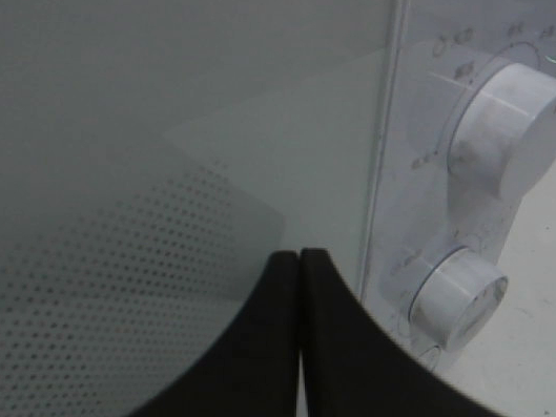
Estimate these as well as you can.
Q: i need the depth for the spot at (258, 311)
(in millimeters) No need to be exact.
A: 91
Q: Quick one: the spot at (516, 397) nearer the lens than the spot at (192, 400)?
A: no
Q: distance from the spot at (542, 51) to the spot at (392, 395), in millimeters? No need to be exact.
A: 133
